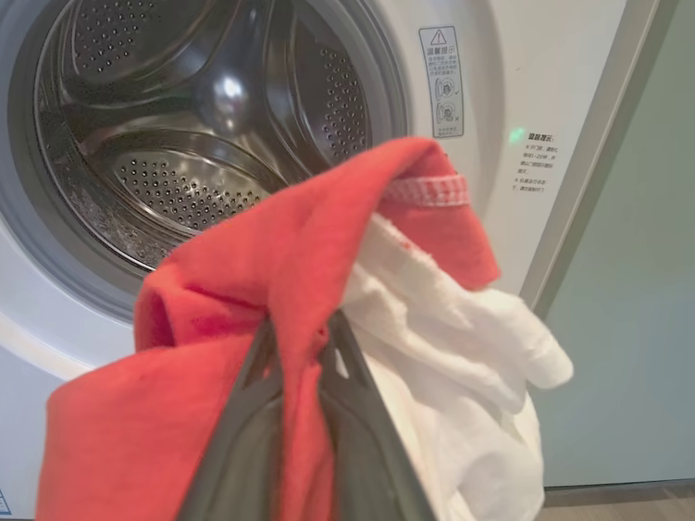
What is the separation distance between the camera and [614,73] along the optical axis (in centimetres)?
35.4

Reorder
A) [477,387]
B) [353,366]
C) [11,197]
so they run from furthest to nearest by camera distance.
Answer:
1. [11,197]
2. [477,387]
3. [353,366]

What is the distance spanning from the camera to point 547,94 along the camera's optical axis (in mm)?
347

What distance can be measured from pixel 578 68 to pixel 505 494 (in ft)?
1.057

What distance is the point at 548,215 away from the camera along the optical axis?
402 mm

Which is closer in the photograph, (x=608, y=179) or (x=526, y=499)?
(x=526, y=499)

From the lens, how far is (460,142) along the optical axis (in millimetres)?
374

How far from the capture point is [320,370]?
8.6 cm

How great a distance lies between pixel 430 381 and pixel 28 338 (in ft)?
1.410

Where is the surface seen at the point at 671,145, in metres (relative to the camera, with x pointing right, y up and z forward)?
(0.270, 0.096, 0.392)

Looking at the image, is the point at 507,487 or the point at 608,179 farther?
the point at 608,179

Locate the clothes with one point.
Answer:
[228,336]

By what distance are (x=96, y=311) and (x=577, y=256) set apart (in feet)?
1.465

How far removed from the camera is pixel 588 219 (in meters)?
0.416

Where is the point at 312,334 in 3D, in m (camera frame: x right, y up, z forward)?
(-0.007, -0.014, 0.088)

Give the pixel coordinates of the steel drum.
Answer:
(172, 132)

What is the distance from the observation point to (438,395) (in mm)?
116

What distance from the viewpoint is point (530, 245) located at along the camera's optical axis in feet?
1.356

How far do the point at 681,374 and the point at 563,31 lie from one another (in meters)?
0.441
